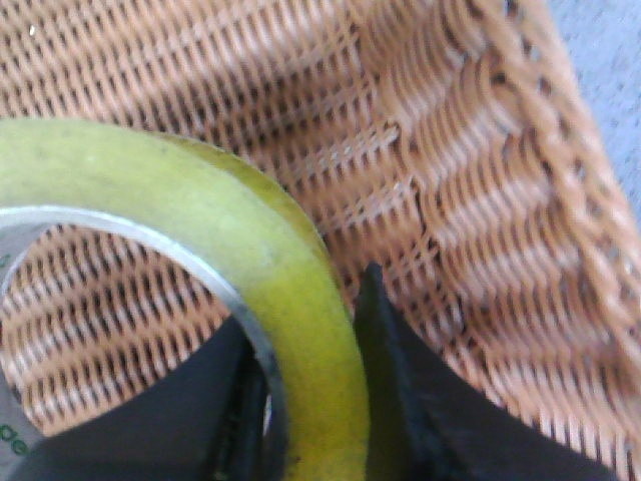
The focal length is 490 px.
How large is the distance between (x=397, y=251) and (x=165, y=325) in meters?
0.09

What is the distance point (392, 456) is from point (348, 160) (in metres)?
0.12

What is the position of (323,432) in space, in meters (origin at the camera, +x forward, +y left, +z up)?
(0.095, 0.000, -0.041)

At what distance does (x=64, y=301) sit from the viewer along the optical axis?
0.641 feet

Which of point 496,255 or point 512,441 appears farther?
point 496,255

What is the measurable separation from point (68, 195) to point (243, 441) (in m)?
0.05

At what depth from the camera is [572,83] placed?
0.407 ft

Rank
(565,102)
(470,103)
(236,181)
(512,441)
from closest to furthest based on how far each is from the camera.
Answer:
(512,441) → (236,181) → (565,102) → (470,103)

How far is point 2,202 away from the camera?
8.3 cm

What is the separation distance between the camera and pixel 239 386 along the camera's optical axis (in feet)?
0.27

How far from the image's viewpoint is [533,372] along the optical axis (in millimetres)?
156

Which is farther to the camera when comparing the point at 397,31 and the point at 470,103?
the point at 397,31

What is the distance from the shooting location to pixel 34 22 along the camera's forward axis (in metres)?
0.20

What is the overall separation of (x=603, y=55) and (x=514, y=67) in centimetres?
8.7

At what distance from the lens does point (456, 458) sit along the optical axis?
6.2 cm

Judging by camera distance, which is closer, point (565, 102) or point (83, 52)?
point (565, 102)

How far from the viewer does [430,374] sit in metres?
0.08

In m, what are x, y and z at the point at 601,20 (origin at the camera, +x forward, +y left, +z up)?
(0.188, -0.107, 0.075)

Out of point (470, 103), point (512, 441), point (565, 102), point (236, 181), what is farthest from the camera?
point (470, 103)

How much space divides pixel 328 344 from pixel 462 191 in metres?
0.09

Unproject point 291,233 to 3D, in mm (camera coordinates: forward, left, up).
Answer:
(92, 6, -3)

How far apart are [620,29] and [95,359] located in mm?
238

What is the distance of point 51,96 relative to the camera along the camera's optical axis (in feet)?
0.66
